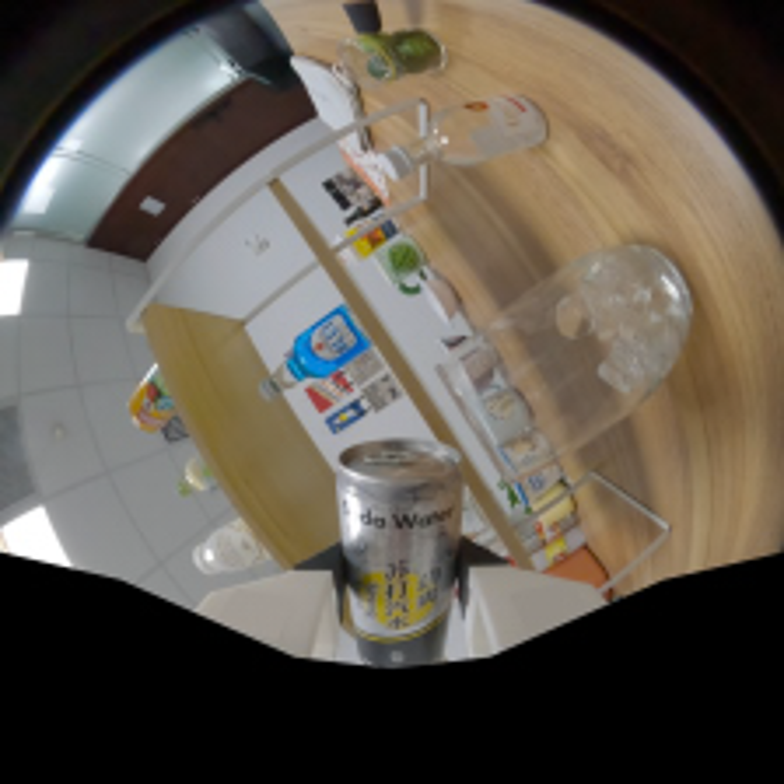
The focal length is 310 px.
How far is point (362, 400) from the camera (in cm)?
207.1
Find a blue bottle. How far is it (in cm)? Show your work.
Position in the image: (334, 341)
Edges: (297, 341), (322, 375)
Size in the image = √((322 - 297)² + (375 - 341)²) = 42 px
True size ≈ 3.1 cm
Distance from the camera = focal length × true size / size in the image = 310 × 3.1 / 42 = 22.9 cm
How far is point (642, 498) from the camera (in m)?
0.243
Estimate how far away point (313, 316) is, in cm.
204.7
